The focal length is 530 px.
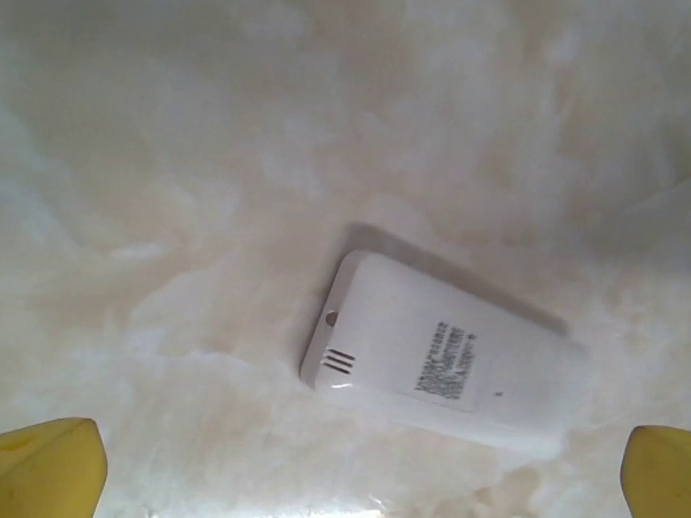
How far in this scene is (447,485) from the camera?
0.715ft

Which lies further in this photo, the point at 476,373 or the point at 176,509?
the point at 476,373

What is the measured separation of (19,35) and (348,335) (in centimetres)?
12.8

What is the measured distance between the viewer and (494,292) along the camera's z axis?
0.22 metres

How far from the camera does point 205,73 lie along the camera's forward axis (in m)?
0.16

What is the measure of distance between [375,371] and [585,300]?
5.00 inches

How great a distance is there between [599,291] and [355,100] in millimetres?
155

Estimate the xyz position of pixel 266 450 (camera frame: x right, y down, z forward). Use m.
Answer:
(-0.027, 0.066, 0.181)

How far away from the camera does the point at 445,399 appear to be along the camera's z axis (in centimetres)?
19.2

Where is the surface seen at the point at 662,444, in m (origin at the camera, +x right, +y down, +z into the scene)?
(0.051, 0.030, 0.082)

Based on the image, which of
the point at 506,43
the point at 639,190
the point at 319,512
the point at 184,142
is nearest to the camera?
the point at 184,142

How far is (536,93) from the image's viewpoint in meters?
0.22

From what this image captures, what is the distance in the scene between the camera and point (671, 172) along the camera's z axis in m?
0.27

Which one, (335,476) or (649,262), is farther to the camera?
(649,262)

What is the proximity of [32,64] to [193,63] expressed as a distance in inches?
1.70

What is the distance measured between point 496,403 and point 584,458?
90 mm

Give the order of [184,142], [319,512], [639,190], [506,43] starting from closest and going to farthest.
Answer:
[184,142] < [319,512] < [506,43] < [639,190]

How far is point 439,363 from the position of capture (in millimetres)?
189

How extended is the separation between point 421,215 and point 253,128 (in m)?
0.07

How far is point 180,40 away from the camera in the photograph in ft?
0.52

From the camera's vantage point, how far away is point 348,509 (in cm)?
19.8

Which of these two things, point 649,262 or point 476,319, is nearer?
point 476,319

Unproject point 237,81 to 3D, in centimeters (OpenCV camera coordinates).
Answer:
(-3.4, -5.7, 16.7)
